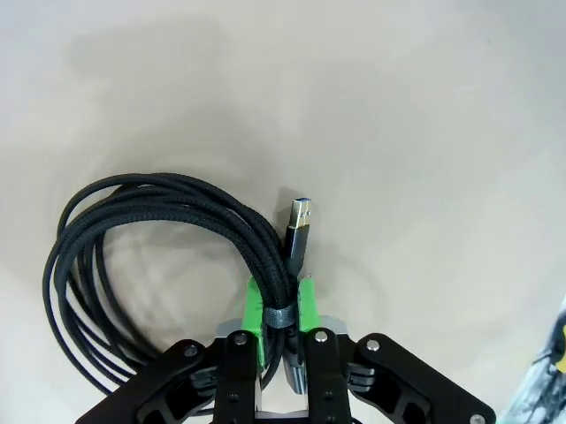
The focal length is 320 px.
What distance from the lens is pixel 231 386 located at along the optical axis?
0.276ft

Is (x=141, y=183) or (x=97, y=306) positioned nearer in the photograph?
(x=141, y=183)

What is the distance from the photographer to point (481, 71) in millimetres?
132

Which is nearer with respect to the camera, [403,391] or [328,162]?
[403,391]

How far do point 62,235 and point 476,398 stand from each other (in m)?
0.174

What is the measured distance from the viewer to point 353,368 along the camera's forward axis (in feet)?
0.322

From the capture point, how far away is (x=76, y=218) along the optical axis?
0.124 meters

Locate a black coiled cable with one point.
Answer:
[133,264]

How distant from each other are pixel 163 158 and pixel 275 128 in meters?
0.055

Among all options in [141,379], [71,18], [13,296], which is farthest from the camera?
[13,296]

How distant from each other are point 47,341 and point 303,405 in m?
0.188

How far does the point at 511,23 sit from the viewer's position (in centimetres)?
12.3

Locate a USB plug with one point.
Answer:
(299, 226)

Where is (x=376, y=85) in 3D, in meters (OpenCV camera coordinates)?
(0.043, -0.061, 0.135)

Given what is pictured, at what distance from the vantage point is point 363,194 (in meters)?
0.150

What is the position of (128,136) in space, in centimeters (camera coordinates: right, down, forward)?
(-7.4, -4.0, 14.0)

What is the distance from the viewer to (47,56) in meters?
0.125

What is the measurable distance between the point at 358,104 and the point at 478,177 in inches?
3.01

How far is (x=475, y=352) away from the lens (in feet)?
0.597
